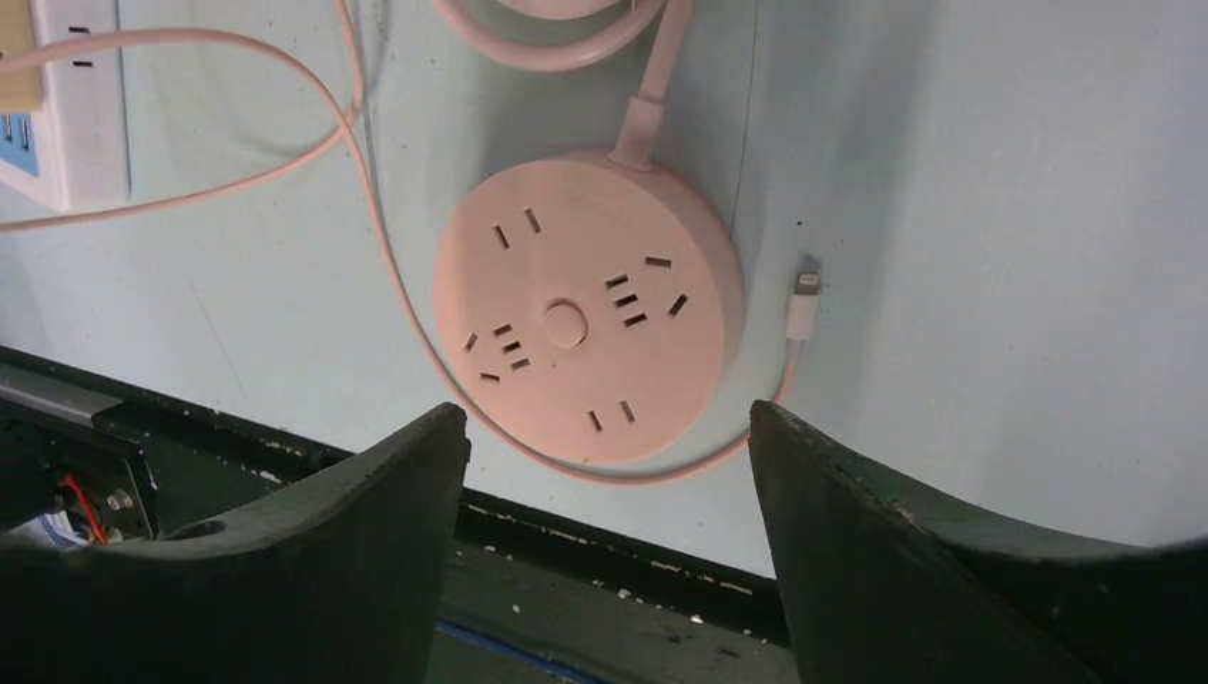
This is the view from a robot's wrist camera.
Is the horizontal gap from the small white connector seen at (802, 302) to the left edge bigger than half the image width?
yes
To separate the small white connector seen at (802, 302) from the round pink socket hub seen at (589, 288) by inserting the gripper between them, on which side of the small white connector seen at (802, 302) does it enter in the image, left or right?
left
